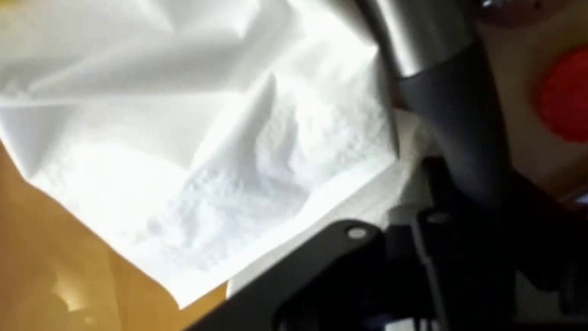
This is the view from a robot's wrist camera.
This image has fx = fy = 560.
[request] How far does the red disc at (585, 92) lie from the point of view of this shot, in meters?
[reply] 0.167 meters.
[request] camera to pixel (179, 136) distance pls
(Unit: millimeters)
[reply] 152 millimeters.
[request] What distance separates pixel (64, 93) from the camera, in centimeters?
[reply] 14.0 centimeters.
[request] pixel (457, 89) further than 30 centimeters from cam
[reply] Nope.
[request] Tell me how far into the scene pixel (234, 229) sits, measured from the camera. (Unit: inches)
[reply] 6.4 inches.
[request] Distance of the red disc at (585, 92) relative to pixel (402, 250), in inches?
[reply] 3.7 inches.
